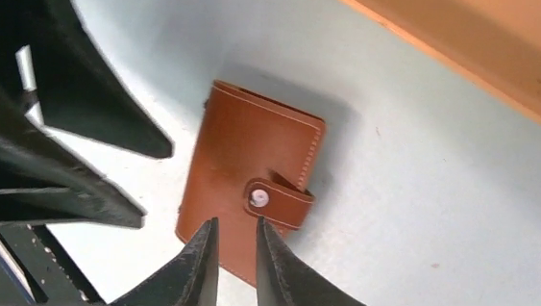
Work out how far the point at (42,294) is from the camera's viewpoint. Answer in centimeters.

The point at (42,294) sits about 35.3 cm away.

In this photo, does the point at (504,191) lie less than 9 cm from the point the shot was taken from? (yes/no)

No

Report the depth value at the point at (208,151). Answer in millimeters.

It's about 248 mm away.

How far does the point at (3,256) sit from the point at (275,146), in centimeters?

Roughly 31.0 cm.

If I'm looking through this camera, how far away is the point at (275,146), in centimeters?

Somewhere near 22.9 cm.

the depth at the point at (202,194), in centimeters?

That's 25.2 cm.

